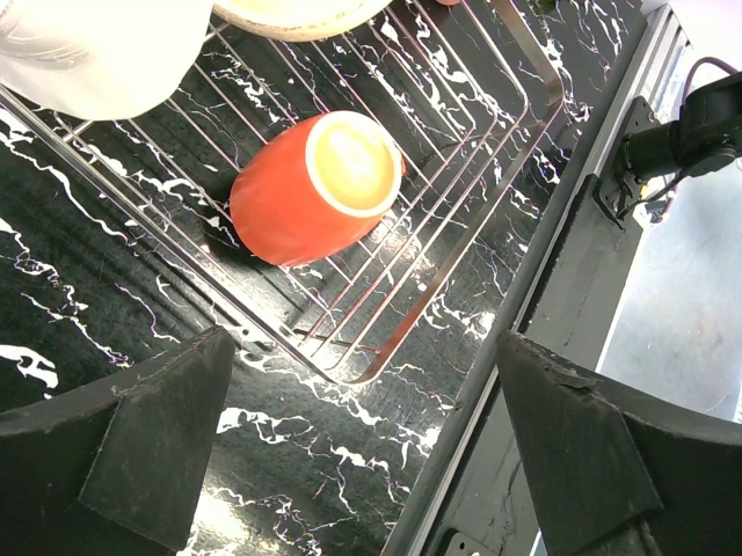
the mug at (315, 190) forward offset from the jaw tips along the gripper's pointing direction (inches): 4
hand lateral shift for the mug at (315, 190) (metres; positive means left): 0.03
